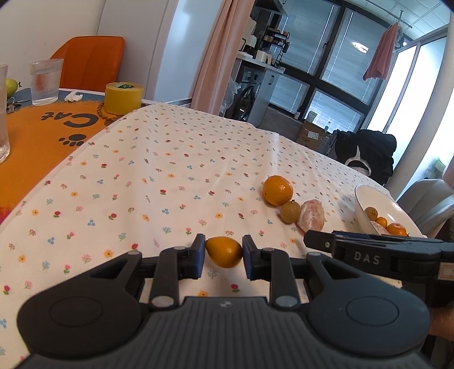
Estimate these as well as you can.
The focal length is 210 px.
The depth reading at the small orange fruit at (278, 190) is twenty-five centimetres.
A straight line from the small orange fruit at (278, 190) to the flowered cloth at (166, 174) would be thirteen centimetres long.
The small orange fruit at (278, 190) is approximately four centimetres in width.
